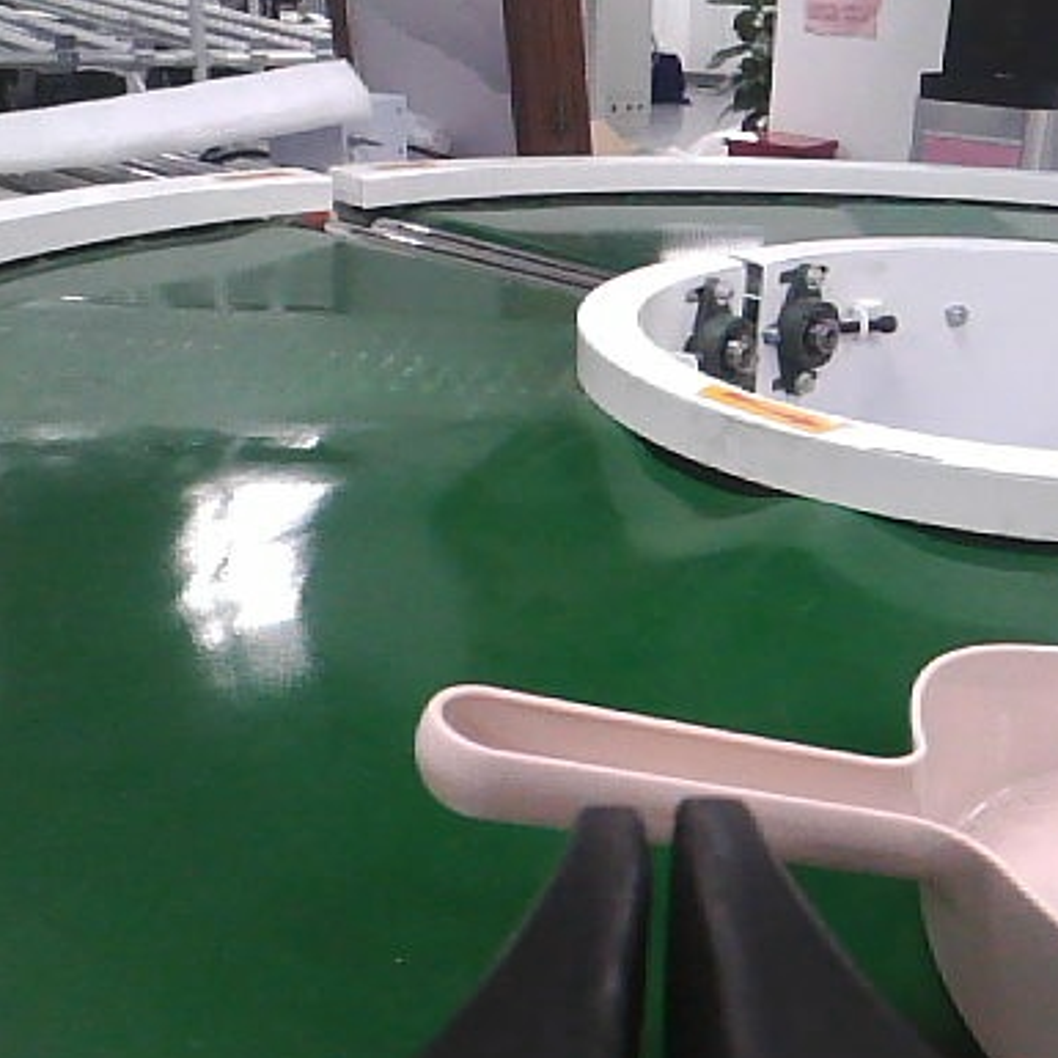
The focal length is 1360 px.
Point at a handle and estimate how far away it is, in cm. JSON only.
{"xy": [507, 757], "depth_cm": 27.4}
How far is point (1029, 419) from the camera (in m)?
1.150
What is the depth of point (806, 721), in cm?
47.3
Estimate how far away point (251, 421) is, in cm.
74.5
